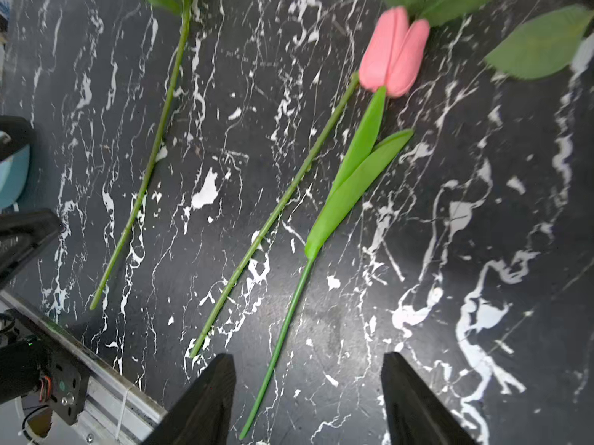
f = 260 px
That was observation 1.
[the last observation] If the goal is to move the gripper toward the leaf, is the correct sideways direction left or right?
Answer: Right
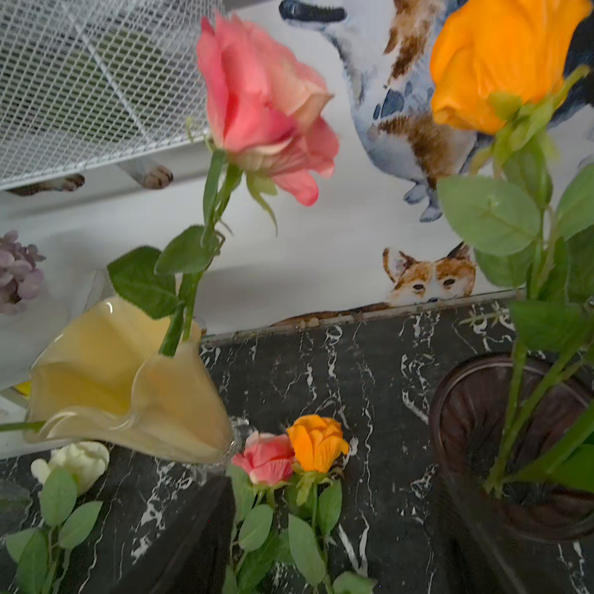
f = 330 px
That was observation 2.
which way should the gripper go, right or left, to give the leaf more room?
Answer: Right
